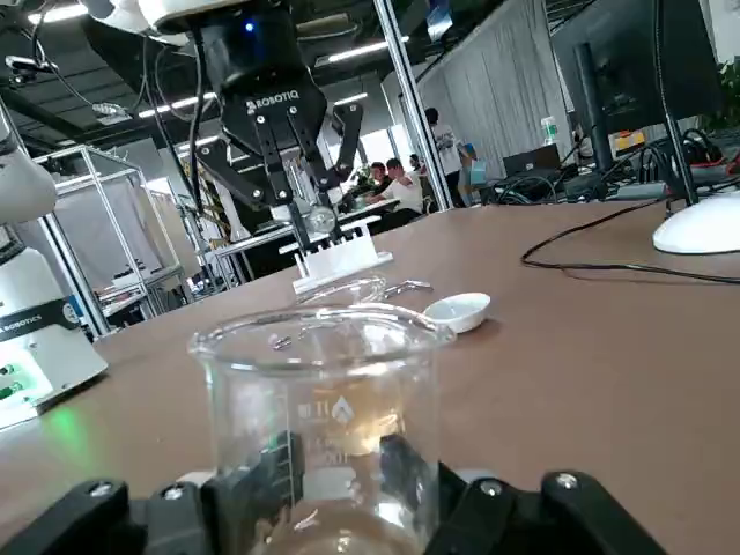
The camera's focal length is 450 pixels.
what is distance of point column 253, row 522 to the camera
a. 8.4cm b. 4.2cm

a

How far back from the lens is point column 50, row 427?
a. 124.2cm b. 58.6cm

b

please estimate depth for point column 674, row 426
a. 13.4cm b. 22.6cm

b

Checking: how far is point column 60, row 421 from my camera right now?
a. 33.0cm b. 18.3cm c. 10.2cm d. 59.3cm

d

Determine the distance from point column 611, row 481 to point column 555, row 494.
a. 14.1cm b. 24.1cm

a

